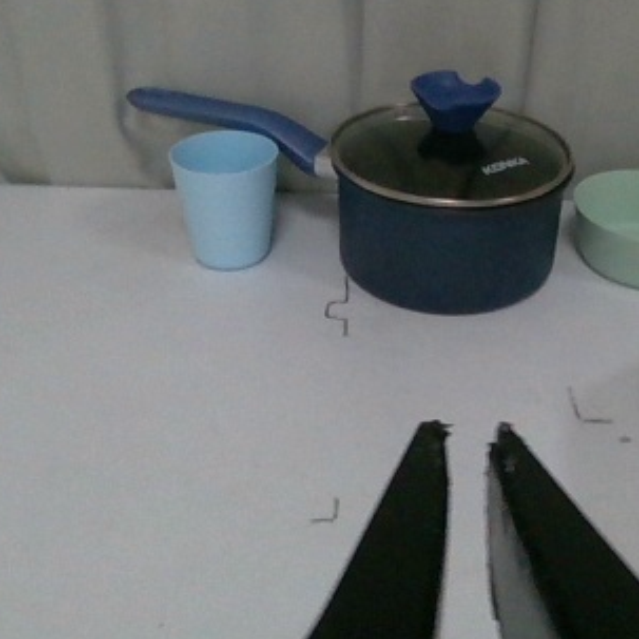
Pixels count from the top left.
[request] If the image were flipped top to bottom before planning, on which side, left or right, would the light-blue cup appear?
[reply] left
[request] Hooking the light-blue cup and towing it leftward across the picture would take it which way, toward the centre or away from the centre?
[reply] away from the centre
